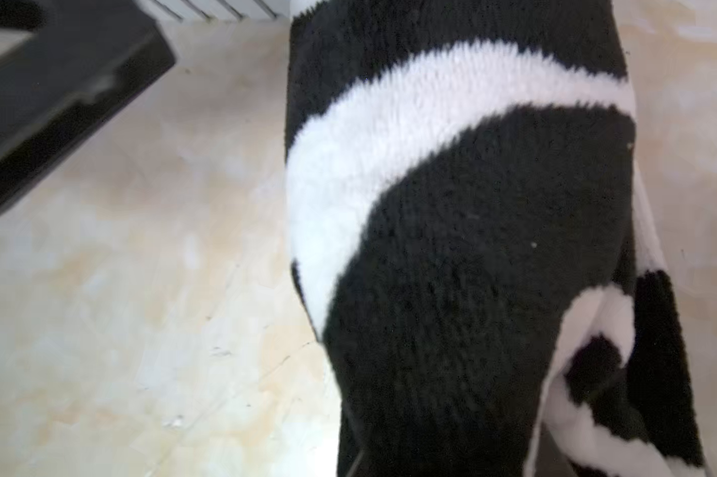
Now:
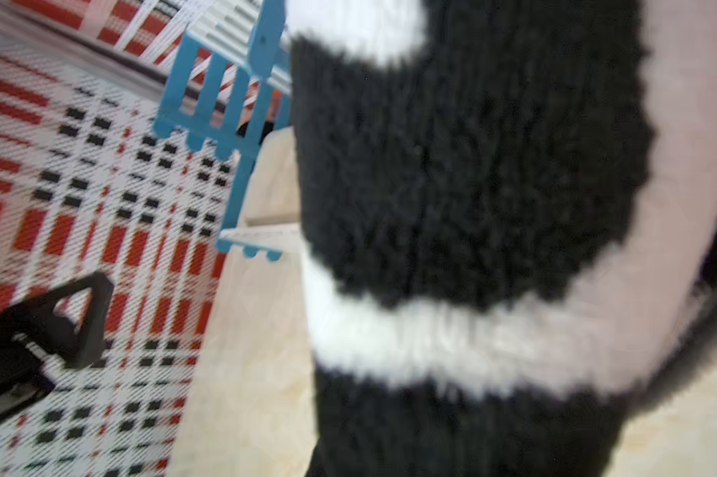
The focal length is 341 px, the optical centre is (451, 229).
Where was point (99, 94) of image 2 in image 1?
out of view
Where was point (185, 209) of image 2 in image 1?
out of view
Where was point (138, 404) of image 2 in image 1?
out of view
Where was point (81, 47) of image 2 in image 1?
out of view
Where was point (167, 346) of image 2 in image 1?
out of view
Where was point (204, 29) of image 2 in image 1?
out of view
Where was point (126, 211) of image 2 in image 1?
out of view
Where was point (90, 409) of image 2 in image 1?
out of view
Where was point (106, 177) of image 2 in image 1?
out of view
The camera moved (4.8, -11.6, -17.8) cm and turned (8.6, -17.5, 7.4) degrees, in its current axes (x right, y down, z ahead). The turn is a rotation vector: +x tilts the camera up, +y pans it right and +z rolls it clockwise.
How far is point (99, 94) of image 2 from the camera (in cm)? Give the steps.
Match in image 1: out of view, so can't triangulate
Estimated depth ≈ 62.7 cm
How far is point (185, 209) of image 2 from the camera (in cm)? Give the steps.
Match in image 1: out of view, so can't triangulate
Estimated depth ≈ 73.6 cm
